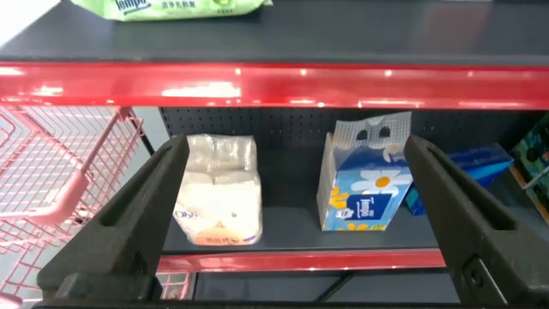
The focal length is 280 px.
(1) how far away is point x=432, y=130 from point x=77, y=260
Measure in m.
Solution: Around 0.782 m.
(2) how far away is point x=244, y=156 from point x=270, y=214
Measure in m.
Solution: Around 0.165 m.
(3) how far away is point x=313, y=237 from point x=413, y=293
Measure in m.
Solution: Around 0.550 m.
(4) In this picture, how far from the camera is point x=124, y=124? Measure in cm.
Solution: Maybe 57.2 cm.
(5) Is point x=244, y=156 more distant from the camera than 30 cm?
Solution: Yes
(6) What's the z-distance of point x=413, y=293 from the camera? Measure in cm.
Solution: Roughly 89.7 cm.
